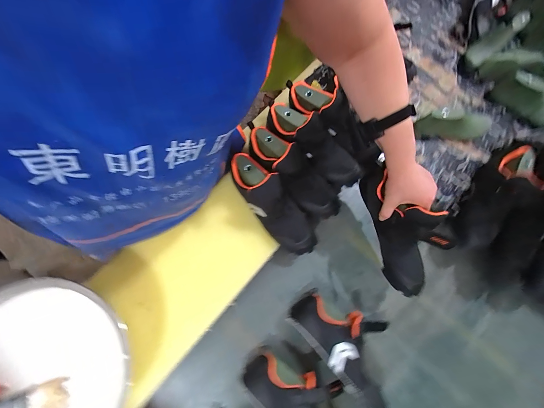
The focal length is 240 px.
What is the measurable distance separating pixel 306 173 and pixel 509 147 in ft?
1.736

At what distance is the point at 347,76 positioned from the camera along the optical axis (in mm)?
390

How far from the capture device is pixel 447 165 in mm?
636

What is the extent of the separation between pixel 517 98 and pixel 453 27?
301 millimetres

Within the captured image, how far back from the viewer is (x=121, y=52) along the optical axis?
153 mm

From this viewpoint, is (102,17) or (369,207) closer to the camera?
(102,17)

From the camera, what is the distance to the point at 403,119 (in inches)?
16.25

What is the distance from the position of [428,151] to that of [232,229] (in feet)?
1.810

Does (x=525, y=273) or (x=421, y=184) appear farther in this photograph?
(x=525, y=273)

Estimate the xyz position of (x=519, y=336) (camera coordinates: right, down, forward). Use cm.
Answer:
(58.0, 31.0, 57.1)

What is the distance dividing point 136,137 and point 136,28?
80mm

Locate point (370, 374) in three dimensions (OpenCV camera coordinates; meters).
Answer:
(0.218, 0.376, 0.536)

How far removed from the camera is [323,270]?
62.2 centimetres

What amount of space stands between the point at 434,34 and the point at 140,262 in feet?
3.444

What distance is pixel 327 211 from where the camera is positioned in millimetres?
576

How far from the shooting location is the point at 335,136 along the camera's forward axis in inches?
23.56

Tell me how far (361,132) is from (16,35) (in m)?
0.451

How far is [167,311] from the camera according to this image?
0.551m

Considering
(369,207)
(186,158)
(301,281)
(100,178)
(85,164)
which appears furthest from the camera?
(301,281)

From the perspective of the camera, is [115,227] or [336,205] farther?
[336,205]

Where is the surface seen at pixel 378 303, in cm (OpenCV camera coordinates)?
(26.6, 24.9, 60.9)

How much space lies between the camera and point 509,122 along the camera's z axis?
2.142ft

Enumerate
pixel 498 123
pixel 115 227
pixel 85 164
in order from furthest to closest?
pixel 498 123, pixel 115 227, pixel 85 164
